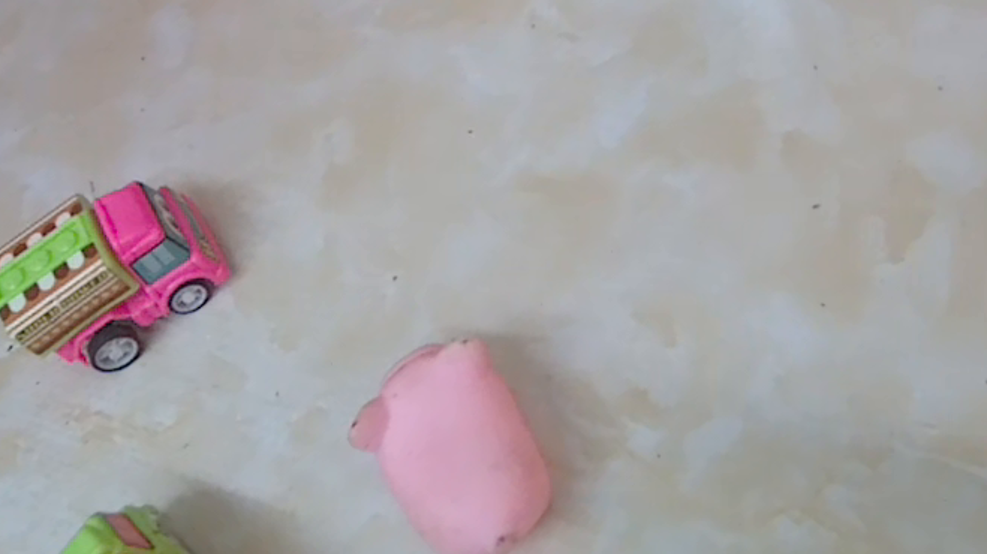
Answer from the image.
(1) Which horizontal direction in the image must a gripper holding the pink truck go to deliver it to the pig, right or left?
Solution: right
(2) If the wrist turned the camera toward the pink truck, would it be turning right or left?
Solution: left
